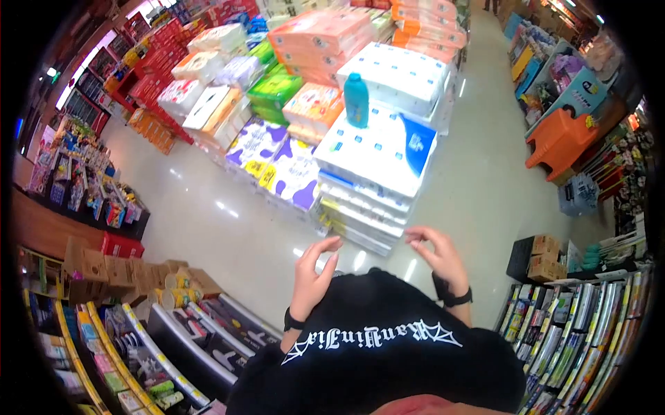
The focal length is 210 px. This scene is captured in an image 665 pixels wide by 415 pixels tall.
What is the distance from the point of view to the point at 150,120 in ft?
4.836

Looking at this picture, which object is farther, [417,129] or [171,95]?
[171,95]

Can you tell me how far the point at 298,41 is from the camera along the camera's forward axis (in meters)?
0.630

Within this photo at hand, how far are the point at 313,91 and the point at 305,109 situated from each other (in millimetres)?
109

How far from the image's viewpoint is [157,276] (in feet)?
3.586

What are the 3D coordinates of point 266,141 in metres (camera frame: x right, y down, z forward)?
(-0.343, -0.323, 0.951)

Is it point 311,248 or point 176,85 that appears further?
point 176,85

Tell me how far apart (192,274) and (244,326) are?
0.570m

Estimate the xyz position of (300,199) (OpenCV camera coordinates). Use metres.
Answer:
(-0.154, -0.035, 0.879)

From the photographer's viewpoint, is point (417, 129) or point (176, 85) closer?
point (417, 129)

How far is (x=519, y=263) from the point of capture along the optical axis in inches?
47.19

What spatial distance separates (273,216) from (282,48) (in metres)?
1.150

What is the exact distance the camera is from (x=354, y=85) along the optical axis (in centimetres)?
48.8

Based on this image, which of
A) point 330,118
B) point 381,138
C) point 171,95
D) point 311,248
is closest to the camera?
point 311,248

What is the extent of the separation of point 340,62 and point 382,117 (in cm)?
28.9

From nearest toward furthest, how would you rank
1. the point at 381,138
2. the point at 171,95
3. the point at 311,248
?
the point at 311,248 < the point at 381,138 < the point at 171,95

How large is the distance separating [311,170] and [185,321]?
108.6 cm

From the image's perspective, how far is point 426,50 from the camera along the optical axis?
800 millimetres

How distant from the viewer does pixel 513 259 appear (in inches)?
50.17

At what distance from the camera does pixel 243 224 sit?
1.887 metres

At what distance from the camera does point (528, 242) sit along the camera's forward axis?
3.688ft

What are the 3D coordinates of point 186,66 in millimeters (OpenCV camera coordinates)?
(-897, -840, 797)

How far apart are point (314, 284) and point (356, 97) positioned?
0.482m
